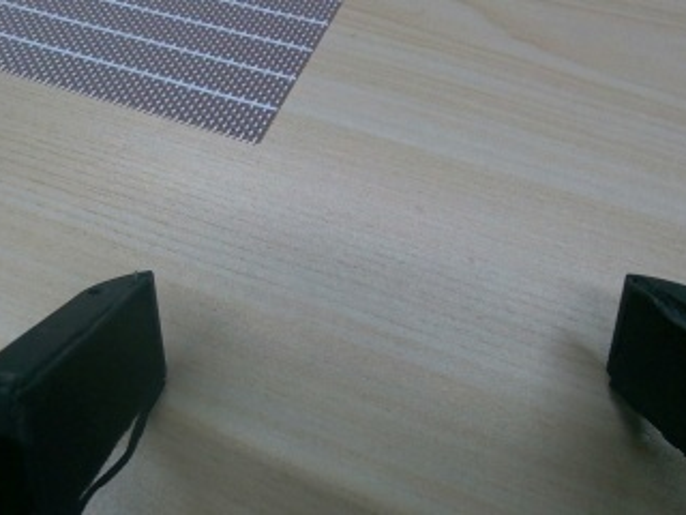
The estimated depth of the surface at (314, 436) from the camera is 3.6 inches.
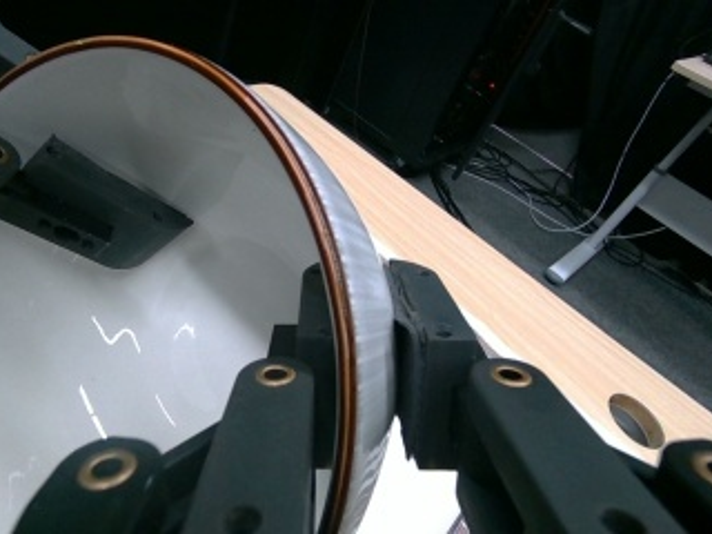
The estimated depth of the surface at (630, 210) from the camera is 71.0 inches.
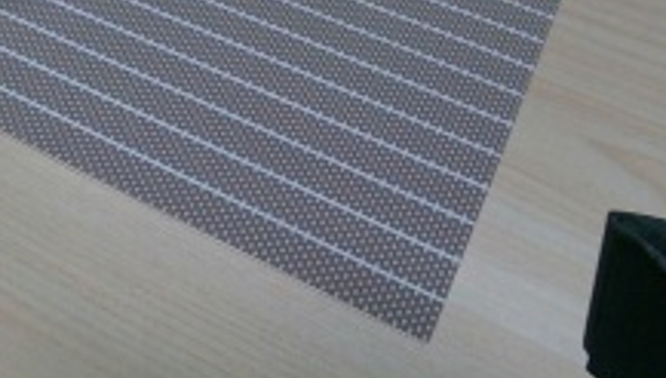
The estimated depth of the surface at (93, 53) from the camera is 7.9 inches.
